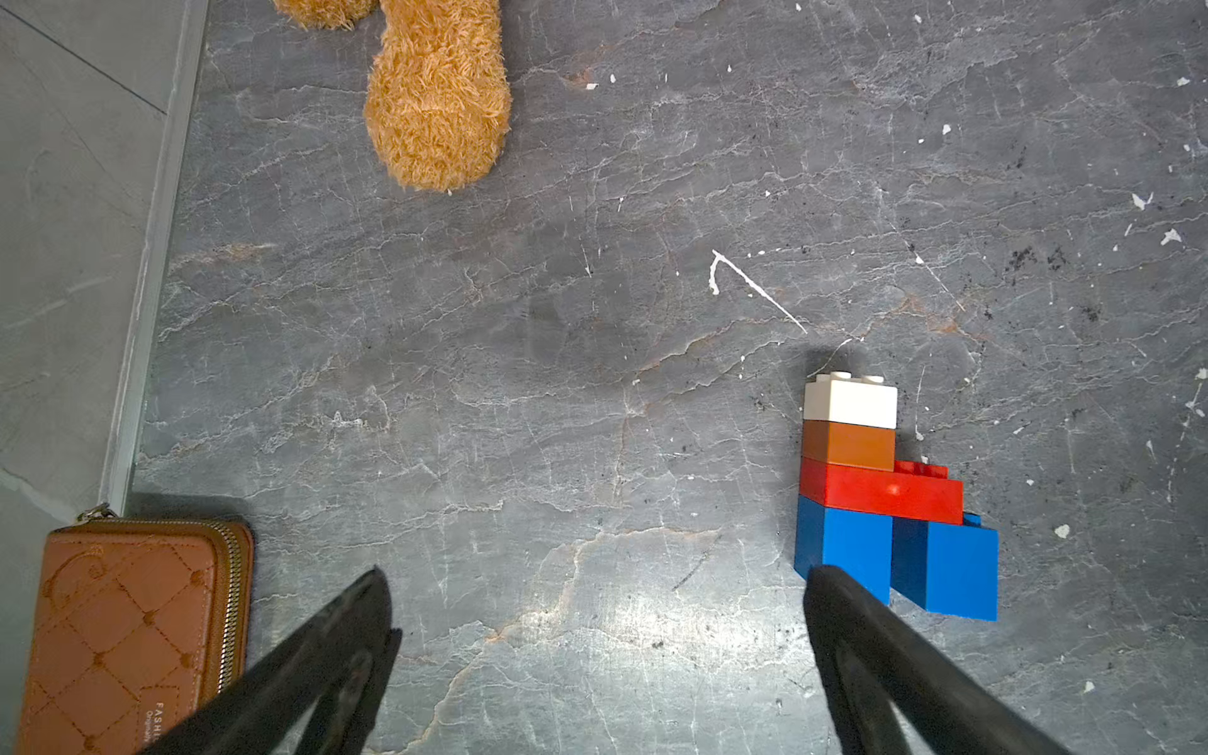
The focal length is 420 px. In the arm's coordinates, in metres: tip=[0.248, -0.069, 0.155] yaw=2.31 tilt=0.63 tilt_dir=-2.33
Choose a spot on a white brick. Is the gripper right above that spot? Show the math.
White brick: pixel (849, 399)
Going straight down, the gripper lands at: (616, 500)
Error right in the picture ≈ 0.114 m
Error up in the picture ≈ 0.050 m
Picture right, in the arm's axes = (cos(yaw), sin(yaw)) = (cos(2.31), sin(2.31)) = (-0.674, 0.739)
Picture up, in the arm's axes = (-sin(yaw), cos(yaw)) = (-0.739, -0.674)
Move = error right × picture right + error up × picture up = 0.114 × (-0.674, 0.739) + 0.050 × (-0.739, -0.674) = (-0.114, 0.051) m
Goal = tip + move = (0.248, -0.069) + (-0.114, 0.051) = (0.134, -0.018) m
Distance to move = √((-0.114)² + 0.051²) = 0.125 m
Lined up (within 0.02 m)? 0.125 ≥ 0.02, so no
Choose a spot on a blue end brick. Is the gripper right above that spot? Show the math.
Blue end brick: pixel (840, 538)
Going straight down, the gripper lands at: (616, 500)
Error right in the picture ≈ 0.107 m
Error up in the picture ≈ -0.012 m
Picture right, in the arm's axes = (cos(yaw), sin(yaw)) = (cos(2.31), sin(2.31)) = (-0.674, 0.739)
Picture up, in the arm's axes = (-sin(yaw), cos(yaw)) = (-0.739, -0.674)
Move = error right × picture right + error up × picture up = 0.107 × (-0.674, 0.739) + (-0.012) × (-0.739, -0.674) = (-0.063, 0.087) m
Goal = tip + move = (0.248, -0.069) + (-0.063, 0.087) = (0.185, 0.018) m
Distance to move = √((-0.063)² + 0.087²) = 0.107 m
Lined up (within 0.02 m)? 0.107 ≥ 0.02, so no
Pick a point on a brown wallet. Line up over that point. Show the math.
Brown wallet: pixel (140, 615)
Going straight down, the gripper lands at: (616, 500)
Error right in the picture ≈ -0.245 m
Error up in the picture ≈ -0.052 m
Picture right, in the arm's axes = (cos(yaw), sin(yaw)) = (cos(2.31), sin(2.31)) = (-0.674, 0.739)
Picture up, in the arm's axes = (-sin(yaw), cos(yaw)) = (-0.739, -0.674)
Move = error right × picture right + error up × picture up = -0.245 × (-0.674, 0.739) + (-0.052) × (-0.739, -0.674) = (0.204, -0.146) m
Goal = tip + move = (0.248, -0.069) + (0.204, -0.146) = (0.452, -0.215) m
Distance to move = √(0.204² + (-0.146)²) = 0.251 m
Already lined up (within 0.02 m)? 0.251 ≥ 0.02, so no
